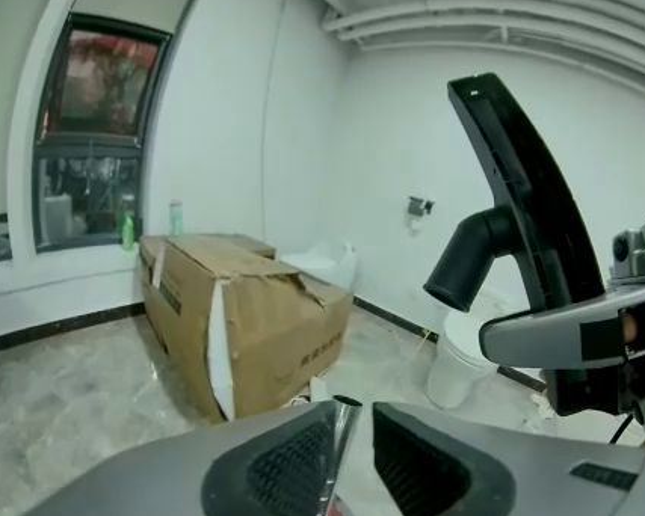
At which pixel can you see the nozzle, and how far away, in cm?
[521, 195], 11.5 cm

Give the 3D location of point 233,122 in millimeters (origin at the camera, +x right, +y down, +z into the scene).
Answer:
(-629, -941, 1477)

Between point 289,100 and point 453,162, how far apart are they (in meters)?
1.372

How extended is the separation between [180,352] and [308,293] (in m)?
0.554

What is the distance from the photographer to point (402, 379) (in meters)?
1.201

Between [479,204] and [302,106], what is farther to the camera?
[302,106]

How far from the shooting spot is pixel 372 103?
1.852 m

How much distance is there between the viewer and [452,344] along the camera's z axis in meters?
0.889

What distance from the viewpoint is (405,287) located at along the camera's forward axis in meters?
1.807

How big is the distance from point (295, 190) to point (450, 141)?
1333 mm

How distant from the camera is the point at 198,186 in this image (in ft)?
4.758

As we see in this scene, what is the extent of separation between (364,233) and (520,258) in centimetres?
190.3

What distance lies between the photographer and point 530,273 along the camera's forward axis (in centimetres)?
10.4

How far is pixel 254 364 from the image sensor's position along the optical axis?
28.01 inches

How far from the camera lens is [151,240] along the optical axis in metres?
1.179

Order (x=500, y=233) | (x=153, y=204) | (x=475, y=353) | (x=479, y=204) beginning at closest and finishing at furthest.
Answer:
(x=500, y=233), (x=475, y=353), (x=153, y=204), (x=479, y=204)

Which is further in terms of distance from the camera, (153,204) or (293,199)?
(293,199)

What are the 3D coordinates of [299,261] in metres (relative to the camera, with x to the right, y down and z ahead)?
(-0.168, 0.026, 1.694)
